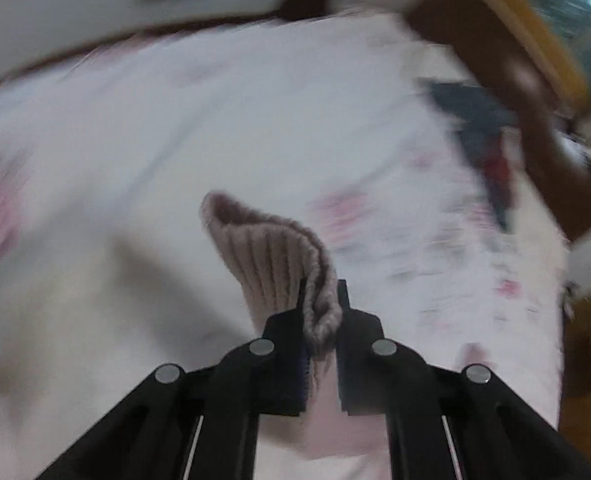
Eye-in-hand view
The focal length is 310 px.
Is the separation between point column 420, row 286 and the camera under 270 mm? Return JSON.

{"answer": false}

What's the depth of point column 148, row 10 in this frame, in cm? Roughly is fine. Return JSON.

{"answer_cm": 71}

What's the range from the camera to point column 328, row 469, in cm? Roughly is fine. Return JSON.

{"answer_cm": 29}

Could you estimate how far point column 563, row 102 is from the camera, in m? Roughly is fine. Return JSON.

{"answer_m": 1.01}

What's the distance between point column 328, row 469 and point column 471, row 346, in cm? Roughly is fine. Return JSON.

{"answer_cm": 43}

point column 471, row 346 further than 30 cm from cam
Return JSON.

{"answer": true}

